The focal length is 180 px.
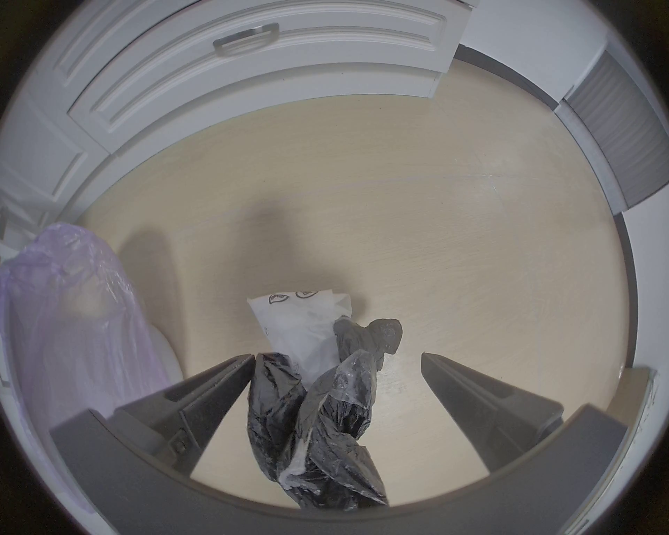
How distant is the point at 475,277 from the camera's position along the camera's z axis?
0.741 ft

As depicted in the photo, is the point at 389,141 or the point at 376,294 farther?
the point at 389,141

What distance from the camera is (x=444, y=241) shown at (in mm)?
236

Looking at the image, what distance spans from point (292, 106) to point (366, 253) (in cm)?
35.1

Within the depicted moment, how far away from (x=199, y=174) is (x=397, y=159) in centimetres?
35.2

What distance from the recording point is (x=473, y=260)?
231 millimetres

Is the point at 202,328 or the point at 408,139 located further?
the point at 408,139

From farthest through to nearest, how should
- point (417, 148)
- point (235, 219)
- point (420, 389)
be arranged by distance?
1. point (417, 148)
2. point (235, 219)
3. point (420, 389)

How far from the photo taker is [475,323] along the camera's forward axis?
21.2 centimetres

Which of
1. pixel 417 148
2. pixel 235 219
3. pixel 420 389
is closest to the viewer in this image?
pixel 420 389

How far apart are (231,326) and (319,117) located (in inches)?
15.30

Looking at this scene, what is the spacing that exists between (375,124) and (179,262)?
41.6 centimetres

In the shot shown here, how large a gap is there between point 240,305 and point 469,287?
0.317 metres

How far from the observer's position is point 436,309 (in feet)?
0.710

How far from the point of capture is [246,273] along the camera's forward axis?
22.4 cm

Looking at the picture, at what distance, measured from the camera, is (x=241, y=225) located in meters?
0.238

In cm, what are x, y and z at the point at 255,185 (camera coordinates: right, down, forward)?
(-12.0, -12.8, 25.2)

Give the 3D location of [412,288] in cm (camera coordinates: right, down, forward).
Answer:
(10.1, 2.6, 22.2)

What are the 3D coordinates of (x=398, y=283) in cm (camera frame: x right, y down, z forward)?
(8.3, 2.0, 22.3)

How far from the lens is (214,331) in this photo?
20.7 centimetres

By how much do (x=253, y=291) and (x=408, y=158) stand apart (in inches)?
12.58

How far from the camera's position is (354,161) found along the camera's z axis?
10.31 inches

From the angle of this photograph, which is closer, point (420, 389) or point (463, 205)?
point (420, 389)
